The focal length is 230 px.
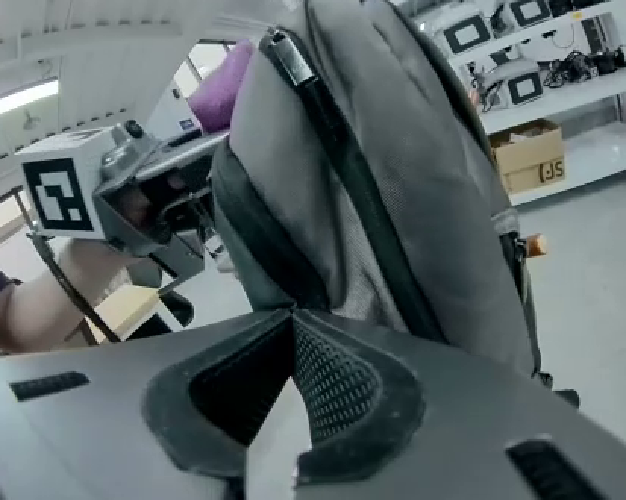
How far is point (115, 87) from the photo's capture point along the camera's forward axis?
1880 mm

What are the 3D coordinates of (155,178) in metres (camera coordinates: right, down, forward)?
(-0.108, -0.046, 0.131)

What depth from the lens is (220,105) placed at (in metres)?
0.12

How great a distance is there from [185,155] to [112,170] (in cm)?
5.7

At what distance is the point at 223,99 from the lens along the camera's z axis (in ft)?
0.40

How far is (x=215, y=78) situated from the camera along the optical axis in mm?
118

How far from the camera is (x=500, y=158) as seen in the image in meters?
1.04

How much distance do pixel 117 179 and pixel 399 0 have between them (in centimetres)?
142.7

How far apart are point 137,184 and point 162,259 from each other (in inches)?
2.92

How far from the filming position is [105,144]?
4.76 inches

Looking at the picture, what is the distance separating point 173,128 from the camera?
135.53 inches

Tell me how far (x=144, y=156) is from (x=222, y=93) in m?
0.08

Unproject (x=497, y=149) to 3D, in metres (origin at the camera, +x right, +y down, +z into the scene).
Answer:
(1.053, -0.510, 1.018)

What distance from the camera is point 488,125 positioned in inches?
37.57

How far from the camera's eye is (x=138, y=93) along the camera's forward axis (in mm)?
2294

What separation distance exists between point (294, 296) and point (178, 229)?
0.12 meters

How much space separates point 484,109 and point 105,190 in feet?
5.77

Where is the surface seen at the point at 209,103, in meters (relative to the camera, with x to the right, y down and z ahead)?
(-0.069, -0.095, 0.123)
